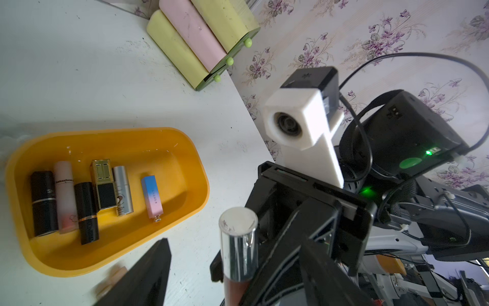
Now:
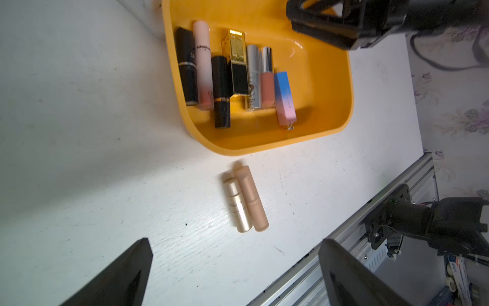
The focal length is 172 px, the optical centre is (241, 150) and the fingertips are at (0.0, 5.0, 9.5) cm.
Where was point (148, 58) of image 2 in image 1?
out of view
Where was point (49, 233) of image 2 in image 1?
out of view
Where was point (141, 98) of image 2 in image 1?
out of view
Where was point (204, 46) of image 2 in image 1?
[64, 179]
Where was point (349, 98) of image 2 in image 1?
[205, 182]
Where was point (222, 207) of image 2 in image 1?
out of view
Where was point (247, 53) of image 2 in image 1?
[114, 172]
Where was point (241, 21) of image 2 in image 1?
[106, 149]
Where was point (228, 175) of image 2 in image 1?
[103, 285]
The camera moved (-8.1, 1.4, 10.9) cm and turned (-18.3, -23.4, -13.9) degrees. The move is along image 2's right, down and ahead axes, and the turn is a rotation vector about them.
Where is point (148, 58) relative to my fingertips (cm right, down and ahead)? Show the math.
Same point in image 1: out of view, so can't triangulate
Depth ≈ 18.6 cm
Right of the camera ≈ -10.1 cm
Down from the camera ≈ -9.3 cm
From the fingertips = (right, down, depth) − fingertips = (-10.1, -9.3, 18.6) − (0.0, 5.0, 9.5) = (-10.1, -14.3, 9.1) cm
Would the fingertips close on that exact spot? no
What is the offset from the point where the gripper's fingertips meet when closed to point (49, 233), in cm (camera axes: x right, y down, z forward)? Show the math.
Same point in image 1: out of view, so can't triangulate
Depth ≈ 14.8 cm
Right of the camera ≈ -16.6 cm
Down from the camera ≈ 6.7 cm
From the fingertips = (right, down, depth) − fingertips = (-16.6, 6.7, 14.8) − (0.0, 5.0, 9.5) = (-16.6, 1.7, 5.3) cm
Would the fingertips close on that exact spot? no
